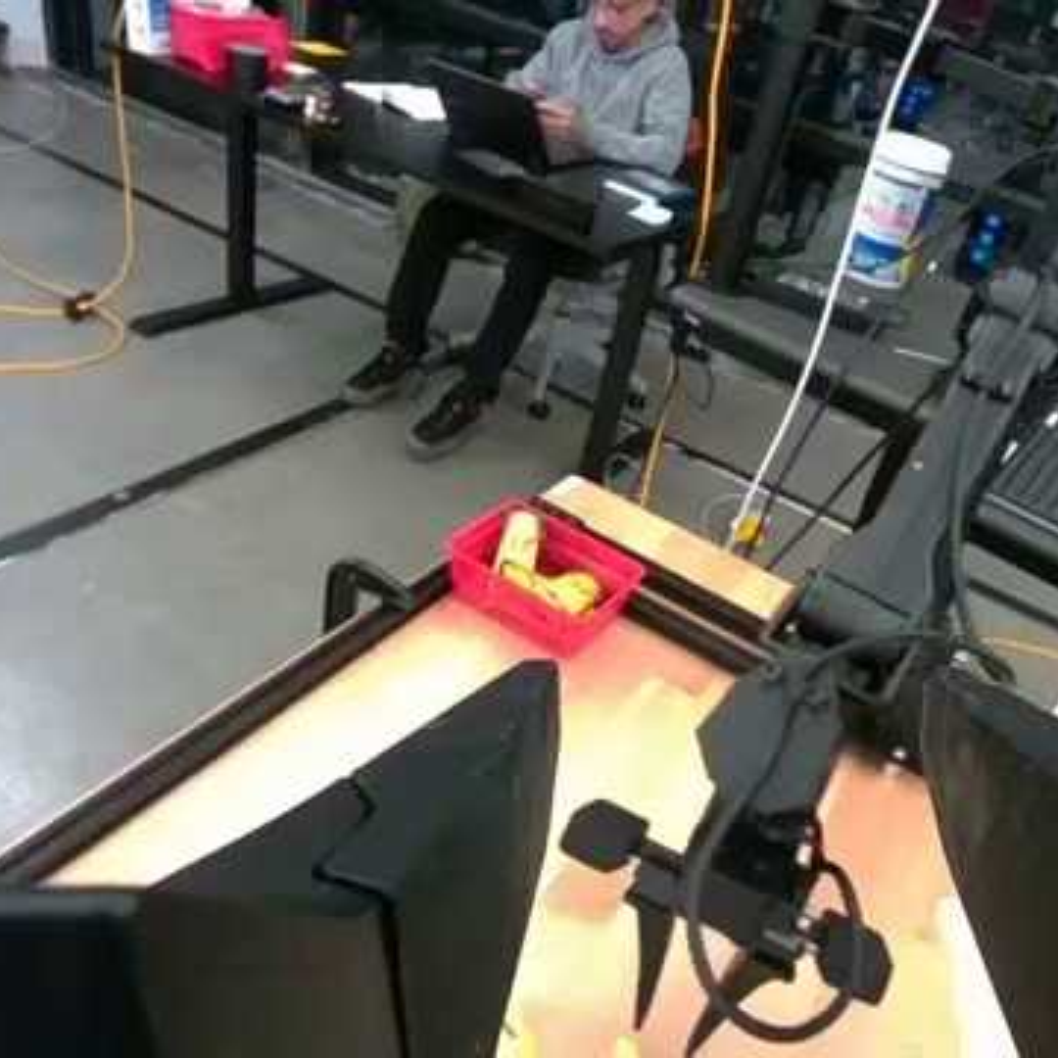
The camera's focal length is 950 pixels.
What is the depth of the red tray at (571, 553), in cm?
86.4
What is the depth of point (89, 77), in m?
4.64
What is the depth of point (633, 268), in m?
2.41
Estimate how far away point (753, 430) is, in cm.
320.1
